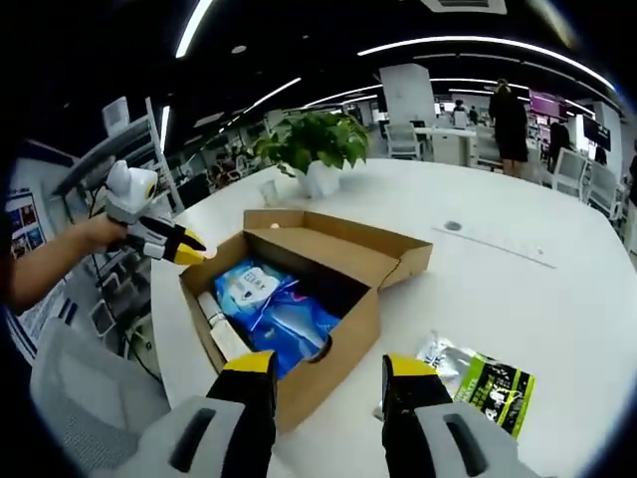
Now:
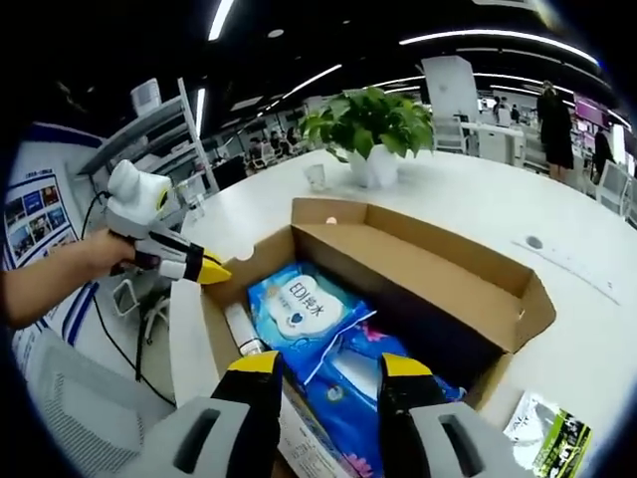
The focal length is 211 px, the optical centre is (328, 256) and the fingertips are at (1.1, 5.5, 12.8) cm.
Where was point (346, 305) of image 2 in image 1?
[280, 280]
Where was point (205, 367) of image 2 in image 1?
[184, 344]
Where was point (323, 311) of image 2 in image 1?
[265, 287]
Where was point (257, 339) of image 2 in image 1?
[220, 312]
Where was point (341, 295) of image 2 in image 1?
[278, 275]
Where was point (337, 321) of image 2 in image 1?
[274, 291]
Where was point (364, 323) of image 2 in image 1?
[291, 289]
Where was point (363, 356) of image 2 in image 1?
[288, 307]
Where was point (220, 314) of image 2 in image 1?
[194, 299]
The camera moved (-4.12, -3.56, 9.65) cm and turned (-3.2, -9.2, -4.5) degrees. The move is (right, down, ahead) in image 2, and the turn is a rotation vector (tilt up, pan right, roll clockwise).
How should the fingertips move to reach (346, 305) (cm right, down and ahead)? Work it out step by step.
Same point in image 1: (280, 280)
Lens distortion: small
With the camera's turn undone = (280, 280) rotated by (3.2, 9.2, 4.5) degrees = (314, 265)
Disparity in y = 265 - 305 = -40 px
Pixels from centre = 265 - 256 = 9 px
Depth = (focal length × move down - pixels from centre × move ahead) / disparity = (211 × (-3.56) - 9 × 9.65) / (-40) = (-751.16 - 86.85) / (-40) = -838.01 / (-40) = 21.0 cm
Right of the camera ≈ 1.9 cm
Down from the camera ≈ 5.0 cm
Offset = (right, down, depth) - fingertips = (1.9, 5.0, 21.0) - (1.1, 5.5, 12.8) = (0.8, -0.5, 8.2) cm
If I closed now, would that point be between the fingertips? no
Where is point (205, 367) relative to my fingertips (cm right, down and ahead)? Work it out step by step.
Same point in image 1: (184, 344)
Lens distortion: too large to triangulate
Depth ≈ 22.6 cm
Right of the camera ≈ -17.0 cm
Down from the camera ≈ 15.5 cm
Offset = (right, down, depth) - fingertips = (-17.0, 15.5, 22.6) - (1.1, 5.5, 12.8) = (-18.1, 10.0, 9.8) cm
If I closed now, would that point be between the fingertips? no
